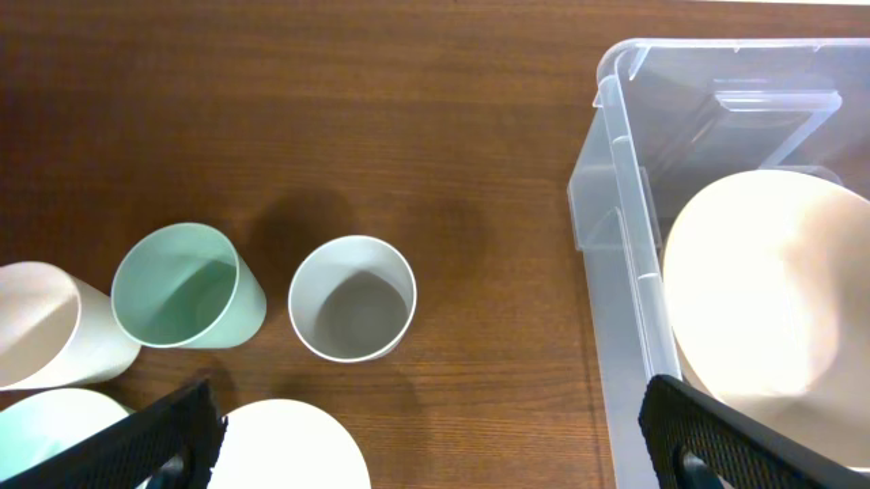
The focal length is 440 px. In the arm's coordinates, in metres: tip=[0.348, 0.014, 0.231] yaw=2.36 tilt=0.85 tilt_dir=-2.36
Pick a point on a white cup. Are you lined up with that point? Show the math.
White cup: at (351, 300)
Going straight down, the gripper lands at: (432, 419)
Offset right in the picture ~ -0.065 m
Offset up in the picture ~ 0.087 m
Picture right, in the arm's axes = (cos(yaw), sin(yaw)) = (cos(2.36), sin(2.36)) = (-0.710, 0.704)
Picture up, in the arm's axes = (-sin(yaw), cos(yaw)) = (-0.704, -0.710)
Move = offset right * picture right + offset up * picture up = -0.065 * (-0.710, 0.704) + 0.087 * (-0.704, -0.710) = (-0.015, -0.108) m
New position = tip + move = (0.348, 0.014) + (-0.015, -0.108) = (0.333, -0.094) m
Length of the move = sqrt((-0.015)**2 + (-0.108)**2) = 0.109 m
Lined up (within 0.02 m)? 0.109 >= 0.02, so no
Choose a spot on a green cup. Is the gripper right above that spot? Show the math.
Green cup: at (188, 298)
Going straight down, the gripper lands at: (432, 419)
Offset right in the picture ~ -0.184 m
Offset up in the picture ~ 0.083 m
Picture right, in the arm's axes = (cos(yaw), sin(yaw)) = (cos(2.36), sin(2.36)) = (-0.710, 0.704)
Picture up, in the arm's axes = (-sin(yaw), cos(yaw)) = (-0.704, -0.710)
Move = offset right * picture right + offset up * picture up = -0.184 * (-0.710, 0.704) + 0.083 * (-0.704, -0.710) = (0.072, -0.188) m
New position = tip + move = (0.348, 0.014) + (0.072, -0.188) = (0.420, -0.174) m
Length of the move = sqrt(0.072**2 + (-0.188)**2) = 0.201 m
Lined up (within 0.02 m)? 0.201 >= 0.02, so no
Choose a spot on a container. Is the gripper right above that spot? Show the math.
Container: at (721, 107)
Going straight down, the gripper lands at: (432, 419)
Offset right in the picture ~ 0.201 m
Offset up in the picture ~ 0.204 m
Picture right, in the arm's axes = (cos(yaw), sin(yaw)) = (cos(2.36), sin(2.36)) = (-0.710, 0.704)
Picture up, in the arm's axes = (-sin(yaw), cos(yaw)) = (-0.704, -0.710)
Move = offset right * picture right + offset up * picture up = 0.201 * (-0.710, 0.704) + 0.204 * (-0.704, -0.710) = (-0.286, -0.003) m
New position = tip + move = (0.348, 0.014) + (-0.286, -0.003) = (0.062, 0.011) m
Length of the move = sqrt((-0.286)**2 + (-0.003)**2) = 0.286 m
Lined up (within 0.02 m)? 0.286 >= 0.02, so no
